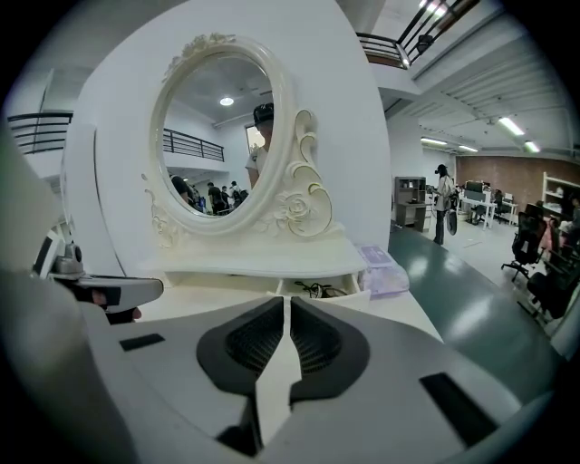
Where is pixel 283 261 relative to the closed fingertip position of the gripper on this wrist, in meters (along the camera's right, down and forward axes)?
(-0.004, 0.013, 0.183)

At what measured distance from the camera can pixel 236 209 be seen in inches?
13.73

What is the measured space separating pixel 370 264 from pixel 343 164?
0.247 metres

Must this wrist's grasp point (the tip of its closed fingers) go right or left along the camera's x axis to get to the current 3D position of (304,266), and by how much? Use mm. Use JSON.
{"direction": "right", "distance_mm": 39}

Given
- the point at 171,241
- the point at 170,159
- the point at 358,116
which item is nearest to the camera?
the point at 358,116

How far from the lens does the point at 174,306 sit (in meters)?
0.285

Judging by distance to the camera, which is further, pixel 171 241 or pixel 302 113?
pixel 171 241

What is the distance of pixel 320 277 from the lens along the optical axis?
0.235 metres

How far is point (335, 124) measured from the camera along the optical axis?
0.281 metres

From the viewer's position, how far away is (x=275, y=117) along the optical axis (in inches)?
10.47

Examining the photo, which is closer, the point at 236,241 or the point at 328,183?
the point at 328,183

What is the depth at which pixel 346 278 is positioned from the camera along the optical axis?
263mm

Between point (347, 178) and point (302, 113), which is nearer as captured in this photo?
point (302, 113)

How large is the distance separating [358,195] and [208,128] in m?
5.566

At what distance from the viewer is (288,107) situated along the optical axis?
0.250m

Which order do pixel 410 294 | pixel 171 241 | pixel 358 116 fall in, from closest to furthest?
pixel 410 294 < pixel 358 116 < pixel 171 241

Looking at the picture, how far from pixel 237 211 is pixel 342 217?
276mm

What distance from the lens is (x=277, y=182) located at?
31.3 centimetres

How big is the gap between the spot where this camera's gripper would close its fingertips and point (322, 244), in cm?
25.5

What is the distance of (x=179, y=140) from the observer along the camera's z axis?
3.192 metres

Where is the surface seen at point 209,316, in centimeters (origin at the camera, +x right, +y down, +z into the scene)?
(-4.7, 5.2, 6.8)

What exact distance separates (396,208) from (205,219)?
3529 millimetres

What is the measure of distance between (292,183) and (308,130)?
0.135 meters

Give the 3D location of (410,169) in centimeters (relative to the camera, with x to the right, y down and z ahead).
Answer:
(280.8, -140.3, 238.4)

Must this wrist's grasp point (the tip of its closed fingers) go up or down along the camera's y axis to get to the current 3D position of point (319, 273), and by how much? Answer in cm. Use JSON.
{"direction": "down", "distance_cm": 2.3}

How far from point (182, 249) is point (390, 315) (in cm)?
64.1

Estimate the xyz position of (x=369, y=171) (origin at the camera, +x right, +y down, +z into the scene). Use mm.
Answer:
(214, -156, 315)
